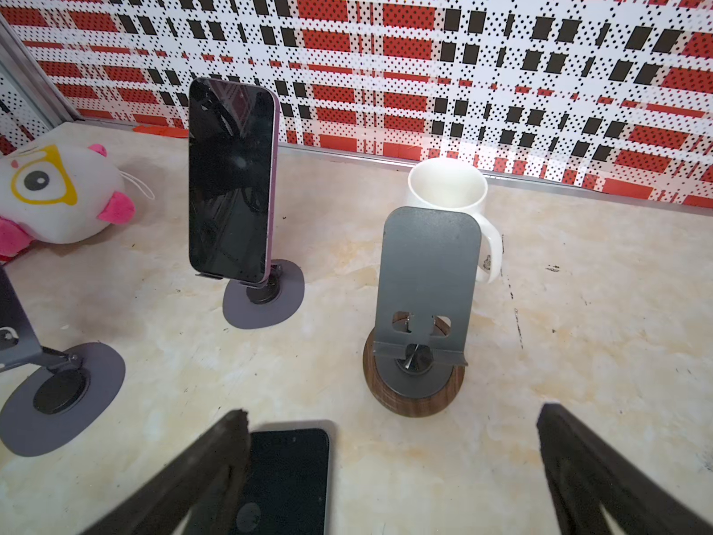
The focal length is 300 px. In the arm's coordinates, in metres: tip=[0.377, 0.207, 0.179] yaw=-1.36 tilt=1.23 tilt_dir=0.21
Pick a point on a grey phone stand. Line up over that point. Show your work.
Grey phone stand: pixel (413, 361)
Going straight down, the gripper lands at: (389, 506)
Offset right in the picture ≈ 0.021 m
Offset up in the picture ≈ 0.094 m
Picture right, in the arm's axes = (cos(yaw), sin(yaw)) = (cos(-1.36), sin(-1.36)) = (0.209, -0.978)
Picture up, in the arm's axes = (-sin(yaw), cos(yaw)) = (0.978, 0.209)
Move = offset right × picture right + offset up × picture up = 0.021 × (0.209, -0.978) + 0.094 × (0.978, 0.209) = (0.096, -0.001) m
Target = tip + move = (0.377, 0.207) + (0.096, -0.001) = (0.473, 0.206) m
Distance to move = √(0.096² + (-0.001)²) = 0.096 m
Already lined up (within 0.02 m)? 0.096 ≥ 0.02, so no
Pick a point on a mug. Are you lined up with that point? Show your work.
Mug: pixel (446, 184)
Going straight down, the gripper lands at: (389, 506)
Offset right in the picture ≈ 0.063 m
Offset up in the picture ≈ 0.263 m
Picture right, in the arm's axes = (cos(yaw), sin(yaw)) = (cos(-1.36), sin(-1.36)) = (0.209, -0.978)
Picture up, in the arm's axes = (-sin(yaw), cos(yaw)) = (0.978, 0.209)
Move = offset right × picture right + offset up × picture up = 0.063 × (0.209, -0.978) + 0.263 × (0.978, 0.209) = (0.270, -0.007) m
Target = tip + move = (0.377, 0.207) + (0.270, -0.007) = (0.647, 0.200) m
Distance to move = √(0.270² + (-0.007)²) = 0.270 m
Lined up (within 0.02 m)? 0.270 ≥ 0.02, so no
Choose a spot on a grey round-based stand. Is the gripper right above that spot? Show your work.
Grey round-based stand: pixel (247, 314)
Going straight down, the gripper lands at: (389, 506)
Offset right in the picture ≈ -0.144 m
Offset up in the picture ≈ 0.144 m
Picture right, in the arm's axes = (cos(yaw), sin(yaw)) = (cos(-1.36), sin(-1.36)) = (0.209, -0.978)
Picture up, in the arm's axes = (-sin(yaw), cos(yaw)) = (0.978, 0.209)
Move = offset right × picture right + offset up × picture up = -0.144 × (0.209, -0.978) + 0.144 × (0.978, 0.209) = (0.111, 0.171) m
Target = tip + move = (0.377, 0.207) + (0.111, 0.171) = (0.488, 0.378) m
Distance to move = √(0.111² + 0.171²) = 0.204 m
Lined up (within 0.02 m)? 0.204 ≥ 0.02, so no
